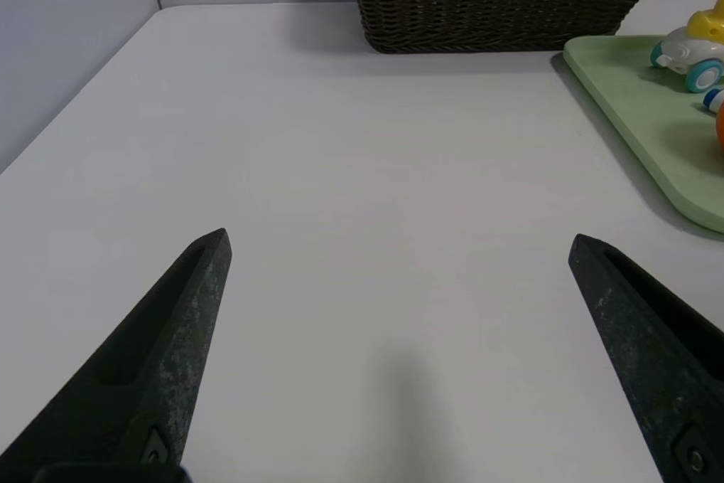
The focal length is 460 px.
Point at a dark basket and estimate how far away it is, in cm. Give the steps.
Location: (492, 24)
Endpoints: (362, 27), (619, 27)
Apparent size = 619 − 362 = 257 px
Physical size ≈ 23.7 cm
Depth = focal length × physical size ÷ apparent size = 460 × 23.7 ÷ 257 = 42.4 cm
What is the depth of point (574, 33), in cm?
41.8
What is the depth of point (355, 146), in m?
0.318
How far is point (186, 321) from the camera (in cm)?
9.1
